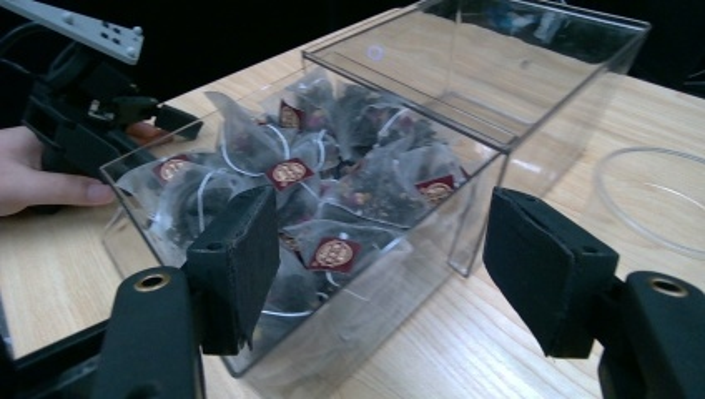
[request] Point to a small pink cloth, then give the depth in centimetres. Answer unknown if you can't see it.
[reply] unknown
